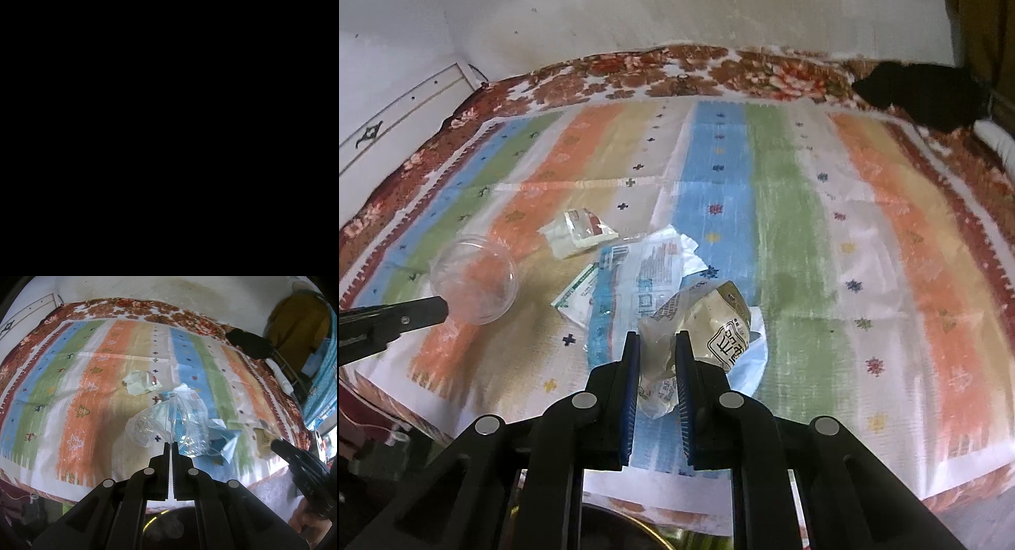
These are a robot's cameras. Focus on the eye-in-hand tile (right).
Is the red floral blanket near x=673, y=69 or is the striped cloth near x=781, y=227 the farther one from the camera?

The red floral blanket is deeper.

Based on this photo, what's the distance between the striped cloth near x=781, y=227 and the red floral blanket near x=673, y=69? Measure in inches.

The distance is about 30.5 in.

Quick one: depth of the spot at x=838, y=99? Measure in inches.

The depth is 28.7 in.

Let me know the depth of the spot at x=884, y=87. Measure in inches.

It's about 29.0 in away.

